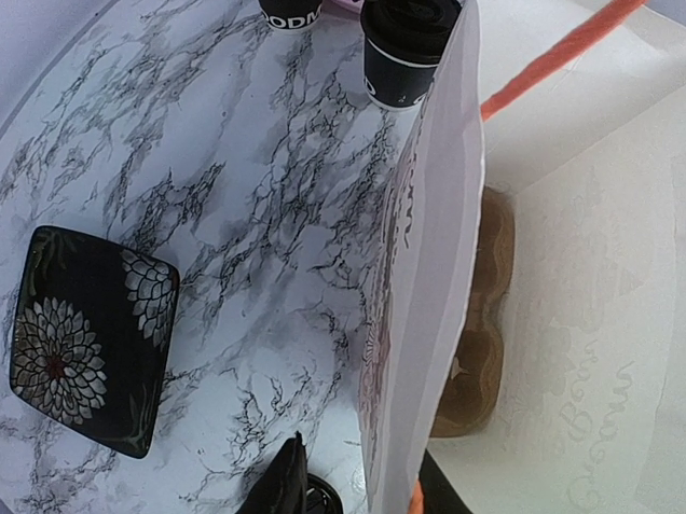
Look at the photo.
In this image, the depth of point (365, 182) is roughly 13.3 inches.
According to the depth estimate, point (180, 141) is 13.1 inches from the camera.
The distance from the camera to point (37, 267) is 11.4 inches.
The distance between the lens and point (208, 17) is 13.9 inches.
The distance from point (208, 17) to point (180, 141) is 6.8 inches.
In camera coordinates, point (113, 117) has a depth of 13.1 inches.
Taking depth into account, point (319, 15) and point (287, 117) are 5.8 inches apart.
